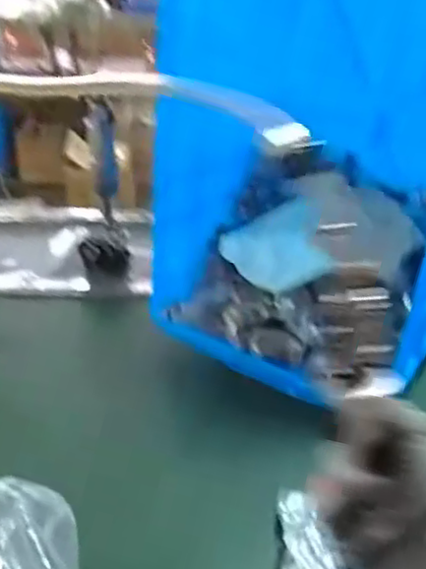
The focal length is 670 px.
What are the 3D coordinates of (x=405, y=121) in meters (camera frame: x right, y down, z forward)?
(0.262, -0.218, 0.950)

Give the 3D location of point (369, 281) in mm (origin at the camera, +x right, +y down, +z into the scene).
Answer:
(206, -2, 893)

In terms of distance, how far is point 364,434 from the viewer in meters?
0.370

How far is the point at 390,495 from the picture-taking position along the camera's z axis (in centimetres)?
37.7

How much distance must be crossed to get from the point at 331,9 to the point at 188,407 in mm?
561

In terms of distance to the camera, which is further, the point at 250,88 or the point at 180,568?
the point at 250,88

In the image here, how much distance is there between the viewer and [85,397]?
3.022ft

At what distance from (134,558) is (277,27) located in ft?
2.423

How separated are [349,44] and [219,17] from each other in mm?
181

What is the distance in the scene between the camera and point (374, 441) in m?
0.371

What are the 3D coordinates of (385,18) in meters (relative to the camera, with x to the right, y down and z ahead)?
(0.223, -0.341, 0.923)

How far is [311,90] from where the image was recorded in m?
0.973

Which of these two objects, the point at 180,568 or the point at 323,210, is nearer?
the point at 180,568

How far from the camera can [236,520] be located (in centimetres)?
84.8

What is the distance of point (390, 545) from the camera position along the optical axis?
371 mm

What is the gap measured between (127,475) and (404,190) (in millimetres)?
542

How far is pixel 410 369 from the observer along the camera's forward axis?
0.820m

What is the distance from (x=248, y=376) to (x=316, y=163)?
1.022 ft

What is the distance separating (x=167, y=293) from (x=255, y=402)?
19.8cm

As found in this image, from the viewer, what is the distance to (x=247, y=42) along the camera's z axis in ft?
3.128

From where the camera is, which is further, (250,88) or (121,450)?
(250,88)
